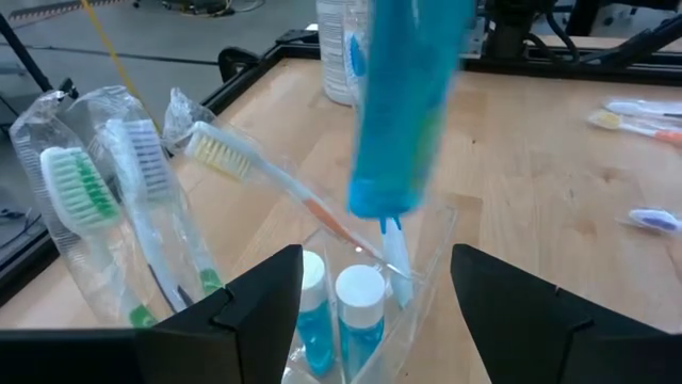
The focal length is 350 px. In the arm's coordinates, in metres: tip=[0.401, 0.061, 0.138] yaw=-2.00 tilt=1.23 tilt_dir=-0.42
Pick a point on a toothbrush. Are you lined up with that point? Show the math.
Toothbrush: pixel (83, 203)
Spot straight below the gripper: (375, 255)
Error right in the image ~ -0.098 m
Error up in the image ~ 0.015 m
Image right, in the arm's axes = (cos(yaw), sin(yaw)) = (cos(-2.00), sin(-2.00)) = (-0.416, -0.909)
Image up, in the arm's axes = (-sin(yaw), cos(yaw)) = (0.909, -0.416)
Move = error right * image right + error up * image up = -0.098 * (-0.416, -0.909) + 0.015 * (0.909, -0.416) = (0.054, 0.083) m
New position = tip + move = (0.401, 0.061) + (0.054, 0.083) = (0.455, 0.144) m
Distance to move = sqrt(0.054**2 + 0.083**2) = 0.099 m
Lined up (within 0.02 m)? 0.099 >= 0.02, so no
